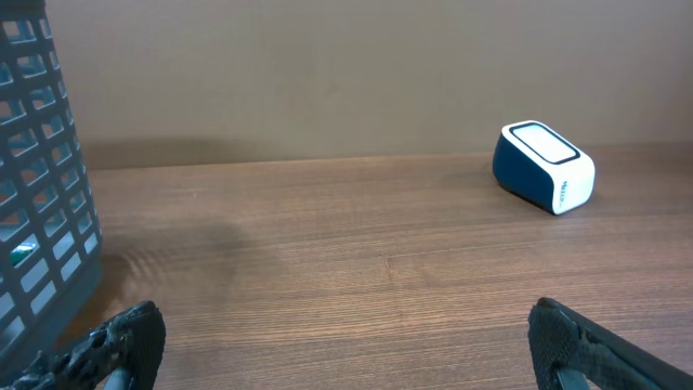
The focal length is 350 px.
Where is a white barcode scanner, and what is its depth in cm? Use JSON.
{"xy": [543, 167], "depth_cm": 45.0}
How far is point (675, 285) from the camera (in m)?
0.34
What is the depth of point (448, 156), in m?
0.63
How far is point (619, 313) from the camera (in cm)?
31.7
